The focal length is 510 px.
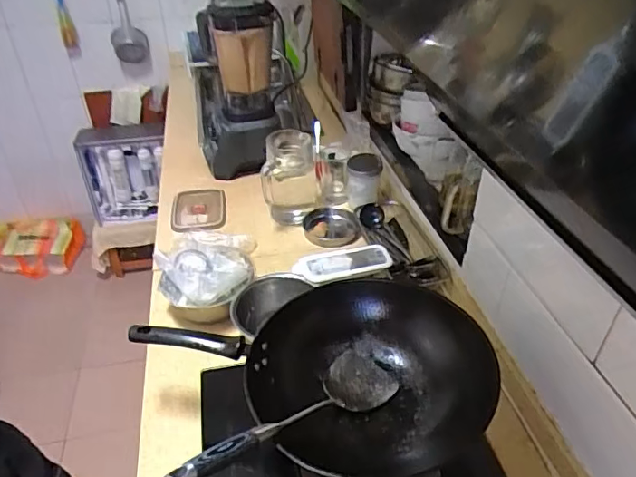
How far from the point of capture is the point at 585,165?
793 mm

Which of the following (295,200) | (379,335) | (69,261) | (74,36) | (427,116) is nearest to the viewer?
(379,335)

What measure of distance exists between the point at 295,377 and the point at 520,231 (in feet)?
1.74

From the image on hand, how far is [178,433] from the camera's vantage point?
77.5 centimetres

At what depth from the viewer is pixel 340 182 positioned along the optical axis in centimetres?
124.5

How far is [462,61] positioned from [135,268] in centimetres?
153.8

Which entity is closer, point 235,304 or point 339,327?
point 339,327

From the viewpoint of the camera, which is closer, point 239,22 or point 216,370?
point 216,370

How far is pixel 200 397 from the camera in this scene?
829 millimetres

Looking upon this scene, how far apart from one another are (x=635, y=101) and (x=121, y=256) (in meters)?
1.90

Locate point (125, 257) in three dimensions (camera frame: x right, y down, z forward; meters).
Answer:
(-0.800, 0.081, 2.113)

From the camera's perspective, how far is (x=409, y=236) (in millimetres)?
1110

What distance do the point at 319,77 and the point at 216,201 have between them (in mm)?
648

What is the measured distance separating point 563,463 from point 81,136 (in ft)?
6.04

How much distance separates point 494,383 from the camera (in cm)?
65.6

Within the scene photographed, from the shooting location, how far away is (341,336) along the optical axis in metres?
0.78

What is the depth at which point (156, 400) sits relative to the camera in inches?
31.81

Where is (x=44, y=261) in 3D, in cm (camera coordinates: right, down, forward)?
(-113.8, 9.6, 211.8)

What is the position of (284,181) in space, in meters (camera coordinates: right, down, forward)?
(-0.079, -0.135, 1.212)

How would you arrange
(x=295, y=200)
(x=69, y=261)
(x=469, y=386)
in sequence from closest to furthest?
(x=469, y=386), (x=295, y=200), (x=69, y=261)

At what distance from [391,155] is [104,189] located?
1238mm

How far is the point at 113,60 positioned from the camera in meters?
1.92

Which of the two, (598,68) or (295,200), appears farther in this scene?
(295,200)
